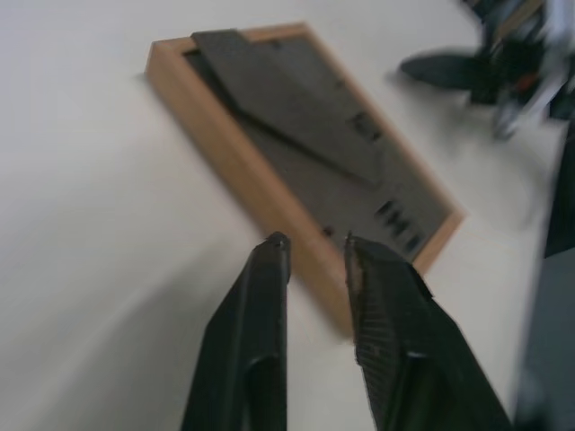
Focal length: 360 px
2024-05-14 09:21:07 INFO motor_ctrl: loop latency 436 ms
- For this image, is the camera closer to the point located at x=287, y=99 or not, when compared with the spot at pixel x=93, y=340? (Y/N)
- N
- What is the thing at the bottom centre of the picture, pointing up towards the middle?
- The gripper's two dark fingers
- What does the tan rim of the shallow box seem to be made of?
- Wood or cardboard, by the look of it
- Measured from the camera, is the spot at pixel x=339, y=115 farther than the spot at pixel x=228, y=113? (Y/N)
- Y
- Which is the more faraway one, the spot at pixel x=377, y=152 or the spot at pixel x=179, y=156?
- the spot at pixel x=377, y=152
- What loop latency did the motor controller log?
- 436 ms
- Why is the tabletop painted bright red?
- It isn't red; it's whitish.
